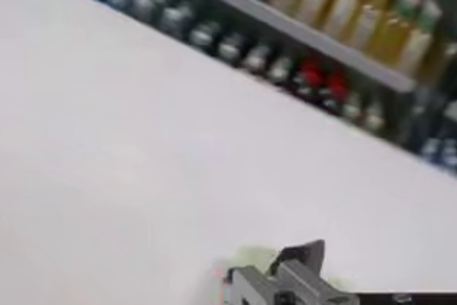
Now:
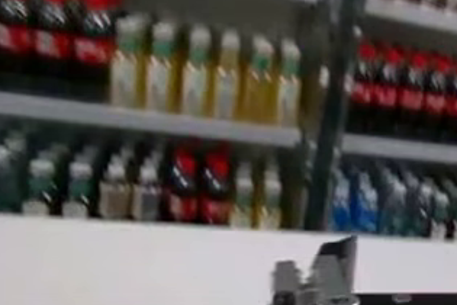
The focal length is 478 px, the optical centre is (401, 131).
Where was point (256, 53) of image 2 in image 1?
[401, 0]
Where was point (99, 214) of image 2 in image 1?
hidden
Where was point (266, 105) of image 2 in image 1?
[394, 49]
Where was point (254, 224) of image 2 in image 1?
hidden
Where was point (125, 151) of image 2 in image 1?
[263, 46]
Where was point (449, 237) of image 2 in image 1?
out of view
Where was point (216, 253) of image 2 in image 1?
[382, 155]
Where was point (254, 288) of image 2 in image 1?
[409, 191]
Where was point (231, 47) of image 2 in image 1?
out of view
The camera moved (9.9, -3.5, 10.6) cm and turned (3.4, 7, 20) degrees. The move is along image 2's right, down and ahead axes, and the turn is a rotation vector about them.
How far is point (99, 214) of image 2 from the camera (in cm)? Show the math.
Same point in image 1: hidden, so can't triangulate
Estimated depth ~ 111.4 cm
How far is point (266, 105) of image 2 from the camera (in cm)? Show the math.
Same point in image 1: (394, 49)
Lens distortion: small
Corrected for the turn = (394, 49) rotated by (-3.4, -7, -20) degrees = (314, 94)
Shift in x = 314 - 266 = 48 px
Pixels from centre = 314 - 401 = -87 px
Depth = (focal length * move right - pixels from centre * move ahead) / shift = (478 * 9.9 - (-87) * 10.6) / 48 = (4732.2 - (-922.2)) / 48 = 5654.4 / 48 = 117.8 cm
